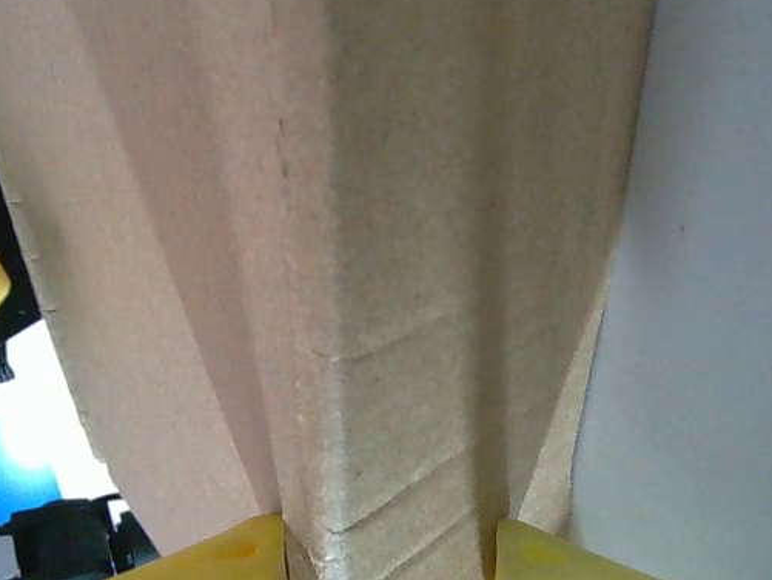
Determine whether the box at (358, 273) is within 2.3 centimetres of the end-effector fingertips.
No
